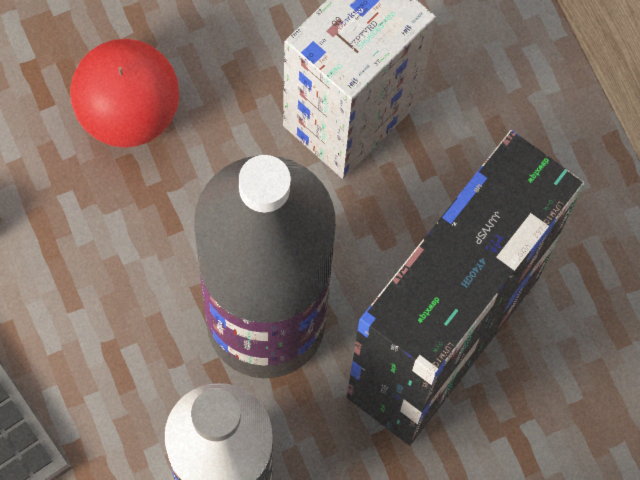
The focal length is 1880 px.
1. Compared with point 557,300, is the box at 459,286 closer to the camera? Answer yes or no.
yes
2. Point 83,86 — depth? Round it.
1.4 m
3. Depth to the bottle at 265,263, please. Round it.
1.1 m
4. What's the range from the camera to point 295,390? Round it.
1.4 m
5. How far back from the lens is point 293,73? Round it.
1.3 m
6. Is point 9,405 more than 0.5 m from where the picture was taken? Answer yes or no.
yes
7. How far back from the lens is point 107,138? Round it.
1.4 m
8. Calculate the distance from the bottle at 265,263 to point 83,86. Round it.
0.3 m
